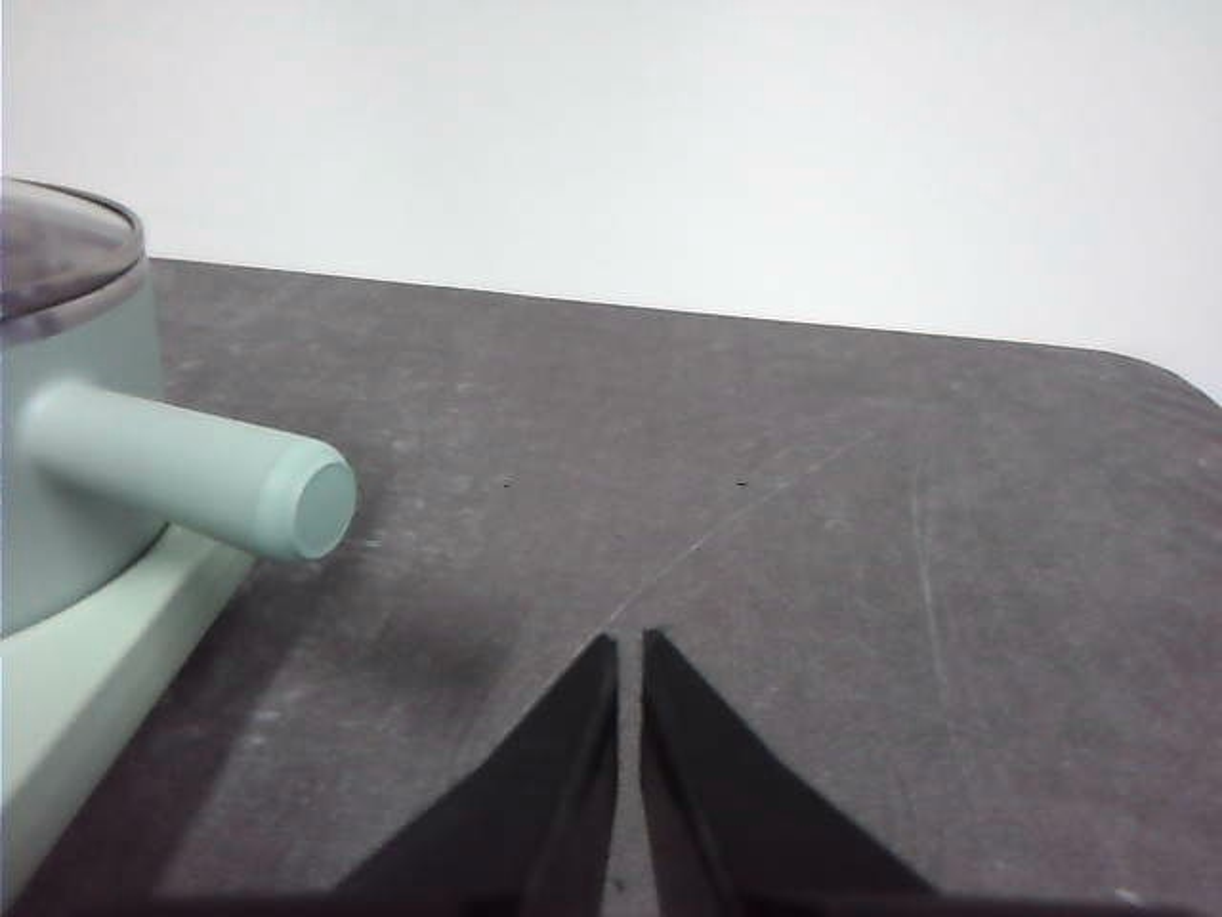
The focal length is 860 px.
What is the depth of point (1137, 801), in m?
0.296
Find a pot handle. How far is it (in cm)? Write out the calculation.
Location: (270, 491)
Endpoints: (20, 430), (352, 513)
Size in pixels = sqrt((352 - 20)^2 + (513 - 430)^2) = 342 px
True size ≈ 8.7 cm
Distance = focal length * true size / size in pixels = 860 * 8.7 / 342 = 21.9 cm
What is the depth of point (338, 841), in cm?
25.3
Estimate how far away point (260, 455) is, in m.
0.205
